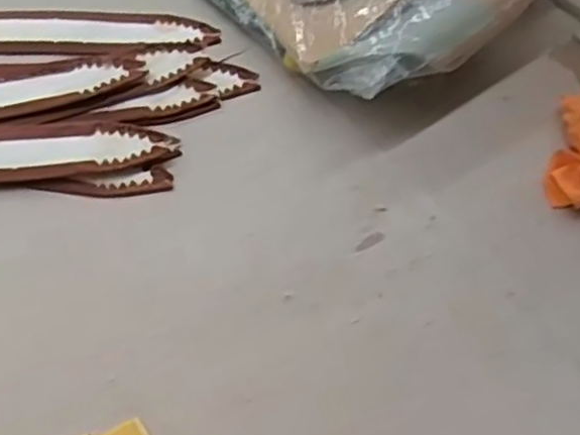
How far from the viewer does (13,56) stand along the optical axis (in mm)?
452

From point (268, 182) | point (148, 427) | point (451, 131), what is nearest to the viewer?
point (148, 427)

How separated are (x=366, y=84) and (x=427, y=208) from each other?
3.33 inches

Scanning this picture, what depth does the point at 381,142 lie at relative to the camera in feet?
1.53

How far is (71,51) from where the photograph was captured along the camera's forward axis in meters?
0.46

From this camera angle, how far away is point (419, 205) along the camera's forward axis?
17.49 inches

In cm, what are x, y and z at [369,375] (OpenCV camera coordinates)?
(4.0, 8.2, 37.2)

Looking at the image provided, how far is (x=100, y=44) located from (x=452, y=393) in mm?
310

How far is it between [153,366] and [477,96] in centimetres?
30.0

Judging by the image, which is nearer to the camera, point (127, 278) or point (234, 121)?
point (127, 278)

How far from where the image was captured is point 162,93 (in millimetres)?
452

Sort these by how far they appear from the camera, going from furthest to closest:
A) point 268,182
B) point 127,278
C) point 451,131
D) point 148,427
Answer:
point 451,131 > point 268,182 > point 127,278 > point 148,427

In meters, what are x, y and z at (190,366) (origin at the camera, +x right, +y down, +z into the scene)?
(-0.051, 0.076, 0.358)

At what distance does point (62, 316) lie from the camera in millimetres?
367

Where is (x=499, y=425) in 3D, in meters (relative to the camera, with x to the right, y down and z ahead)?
(0.104, 0.105, 0.368)

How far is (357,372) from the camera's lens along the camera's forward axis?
1.220 ft

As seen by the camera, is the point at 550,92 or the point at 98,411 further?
the point at 550,92

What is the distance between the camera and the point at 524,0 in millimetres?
495

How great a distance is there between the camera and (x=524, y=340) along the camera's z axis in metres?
0.40

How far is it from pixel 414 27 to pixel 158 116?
0.17 m

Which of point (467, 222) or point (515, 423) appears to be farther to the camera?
point (467, 222)

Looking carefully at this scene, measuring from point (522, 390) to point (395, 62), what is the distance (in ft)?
0.66

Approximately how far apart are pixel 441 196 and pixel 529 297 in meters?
0.08
